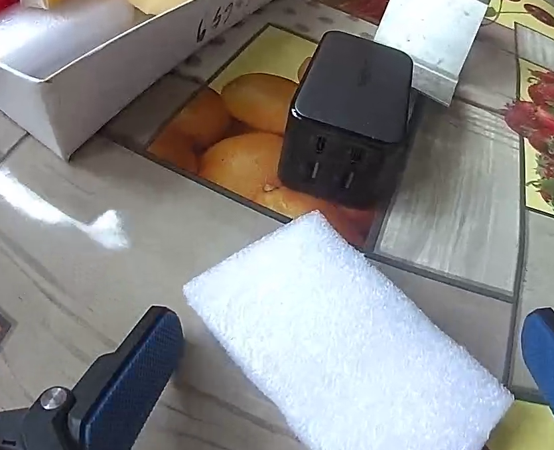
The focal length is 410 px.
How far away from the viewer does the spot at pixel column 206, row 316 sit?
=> About 4.2 inches.
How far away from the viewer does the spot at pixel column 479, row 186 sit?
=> About 6.4 inches.
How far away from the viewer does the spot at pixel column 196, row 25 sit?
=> About 6.8 inches.
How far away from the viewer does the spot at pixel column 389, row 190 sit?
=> About 6.4 inches.
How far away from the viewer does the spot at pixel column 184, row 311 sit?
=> About 4.9 inches.
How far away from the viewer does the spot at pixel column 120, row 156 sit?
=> About 6.1 inches.
